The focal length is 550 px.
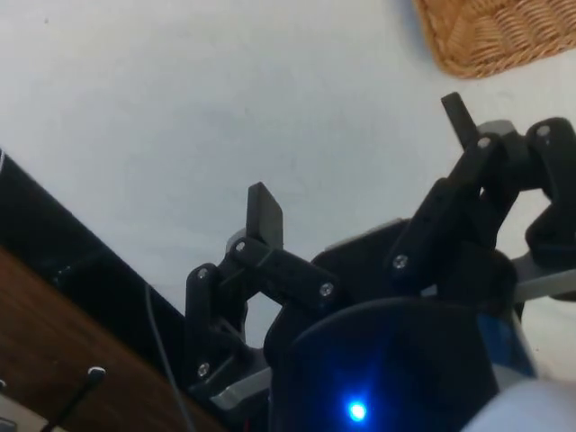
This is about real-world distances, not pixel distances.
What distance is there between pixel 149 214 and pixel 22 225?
244mm

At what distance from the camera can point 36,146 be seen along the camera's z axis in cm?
63.4

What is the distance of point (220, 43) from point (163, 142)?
14.4 centimetres

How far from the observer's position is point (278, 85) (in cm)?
55.1

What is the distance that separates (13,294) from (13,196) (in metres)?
0.237

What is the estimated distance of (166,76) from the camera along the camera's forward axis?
55.4cm

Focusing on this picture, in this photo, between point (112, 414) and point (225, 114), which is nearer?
point (225, 114)

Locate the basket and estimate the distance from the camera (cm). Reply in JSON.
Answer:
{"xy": [487, 35], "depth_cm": 46.0}

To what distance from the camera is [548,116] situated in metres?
0.556

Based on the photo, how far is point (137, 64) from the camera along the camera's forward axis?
54.7cm

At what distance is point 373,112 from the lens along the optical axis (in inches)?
22.30

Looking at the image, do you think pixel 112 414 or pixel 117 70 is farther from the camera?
pixel 112 414

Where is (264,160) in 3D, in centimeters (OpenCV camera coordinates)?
(-2.9, -7.5, 62.5)

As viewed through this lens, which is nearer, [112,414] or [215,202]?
[215,202]

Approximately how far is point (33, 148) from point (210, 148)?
0.676 ft

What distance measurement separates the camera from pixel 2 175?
69.6 centimetres

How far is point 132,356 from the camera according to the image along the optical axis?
105.3 cm

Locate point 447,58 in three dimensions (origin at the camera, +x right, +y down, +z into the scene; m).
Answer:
(0.129, -0.136, 0.450)
